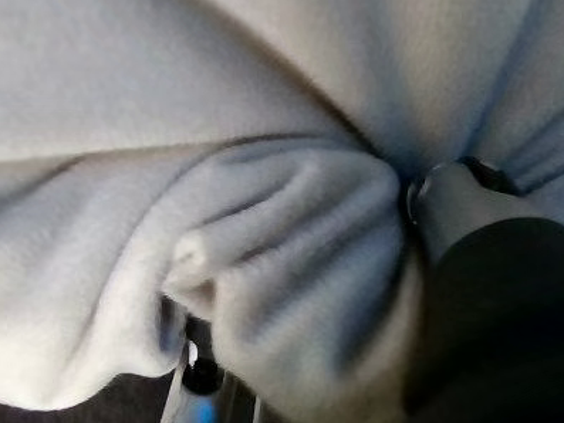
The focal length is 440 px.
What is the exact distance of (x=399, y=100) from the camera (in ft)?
0.255

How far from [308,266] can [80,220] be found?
39 millimetres

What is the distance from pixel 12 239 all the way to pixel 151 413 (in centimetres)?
44.1

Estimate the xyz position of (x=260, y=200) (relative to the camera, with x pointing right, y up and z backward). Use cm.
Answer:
(-0.3, 0.2, -7.5)

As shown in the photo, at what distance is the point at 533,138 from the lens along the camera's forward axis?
79 mm

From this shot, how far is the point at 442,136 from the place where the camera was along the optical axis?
0.081 metres

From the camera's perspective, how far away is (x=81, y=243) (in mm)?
77

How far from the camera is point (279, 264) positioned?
0.071 meters

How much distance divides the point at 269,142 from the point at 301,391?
43 millimetres

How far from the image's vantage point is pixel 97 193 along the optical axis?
0.252 feet

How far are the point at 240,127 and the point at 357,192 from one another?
2.2cm

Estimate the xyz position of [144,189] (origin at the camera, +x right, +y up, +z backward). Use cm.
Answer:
(-2.3, 0.4, -7.7)

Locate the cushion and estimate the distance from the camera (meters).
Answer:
(228, 77), 0.073 meters

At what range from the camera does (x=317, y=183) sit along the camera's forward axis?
0.241 feet

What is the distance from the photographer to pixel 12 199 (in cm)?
7.7
